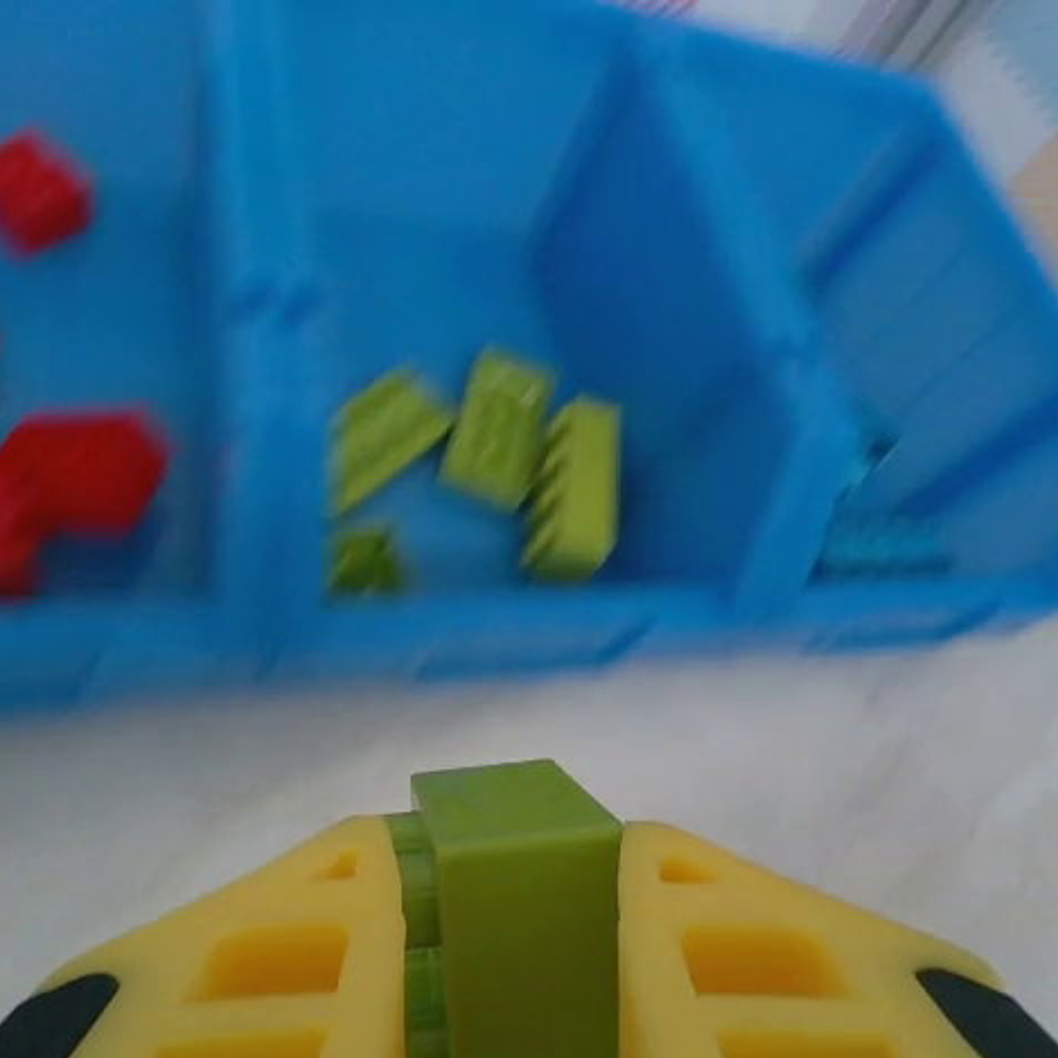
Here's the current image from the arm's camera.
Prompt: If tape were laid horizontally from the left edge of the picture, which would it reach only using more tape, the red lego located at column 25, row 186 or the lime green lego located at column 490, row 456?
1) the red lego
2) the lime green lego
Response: 2

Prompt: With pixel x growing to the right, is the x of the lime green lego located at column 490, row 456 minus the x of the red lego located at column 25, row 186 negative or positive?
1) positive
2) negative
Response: 1

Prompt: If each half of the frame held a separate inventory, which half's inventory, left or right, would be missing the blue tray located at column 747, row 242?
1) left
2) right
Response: 1

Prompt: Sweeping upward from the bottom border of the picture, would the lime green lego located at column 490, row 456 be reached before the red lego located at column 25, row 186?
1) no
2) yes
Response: 2

